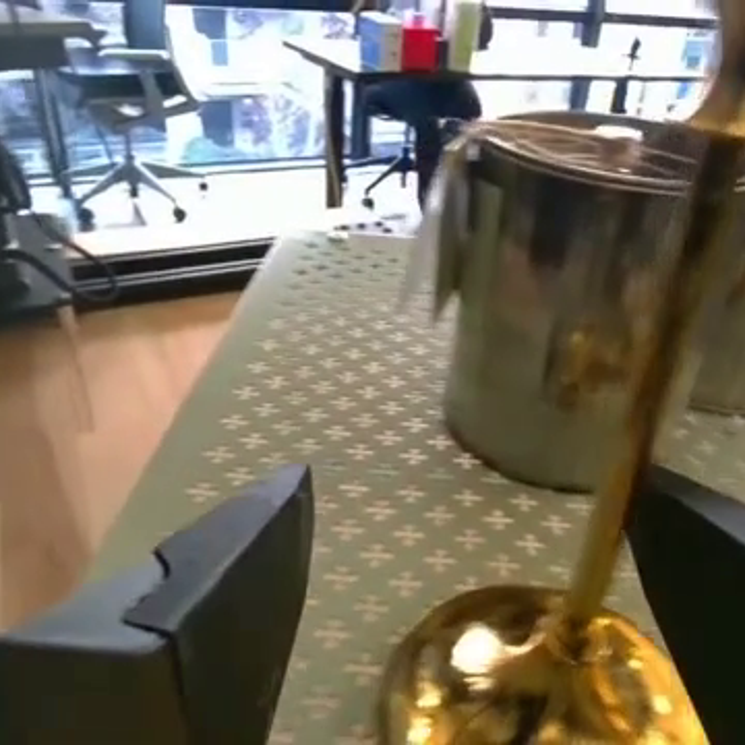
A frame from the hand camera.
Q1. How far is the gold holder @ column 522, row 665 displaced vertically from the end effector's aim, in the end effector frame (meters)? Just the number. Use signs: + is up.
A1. -0.039

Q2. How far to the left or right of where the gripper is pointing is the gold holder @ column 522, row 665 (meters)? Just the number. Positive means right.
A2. +0.009

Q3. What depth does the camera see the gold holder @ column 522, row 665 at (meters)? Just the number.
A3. 0.124

